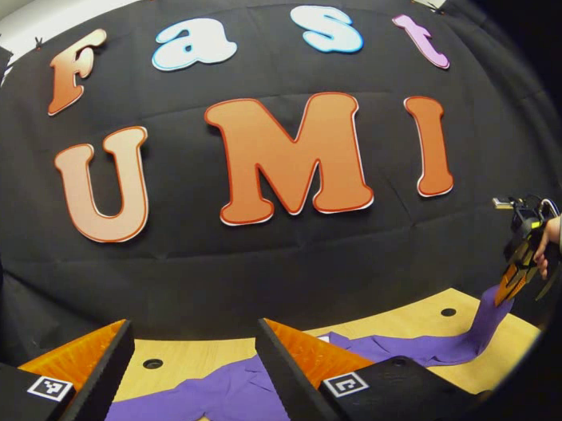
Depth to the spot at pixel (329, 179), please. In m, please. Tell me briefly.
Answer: Looks like 0.651 meters.
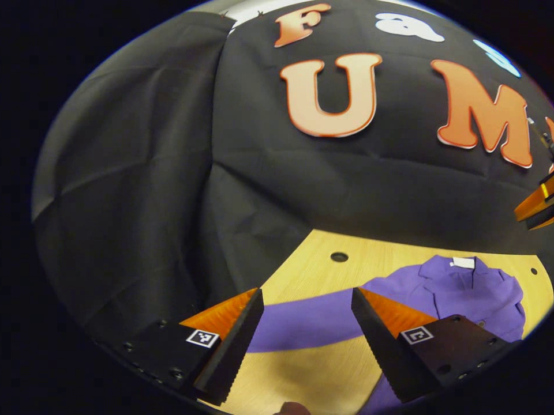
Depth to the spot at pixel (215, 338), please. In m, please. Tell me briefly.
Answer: Looks like 0.068 meters.
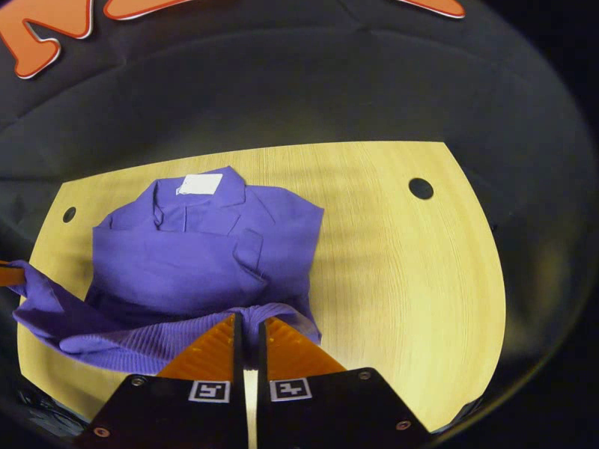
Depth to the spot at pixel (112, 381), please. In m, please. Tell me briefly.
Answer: Looks like 0.230 meters.
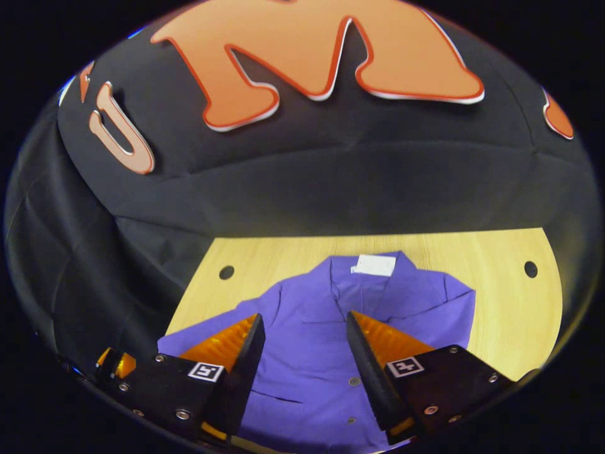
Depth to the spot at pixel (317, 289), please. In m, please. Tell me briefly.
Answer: Looks like 0.428 meters.
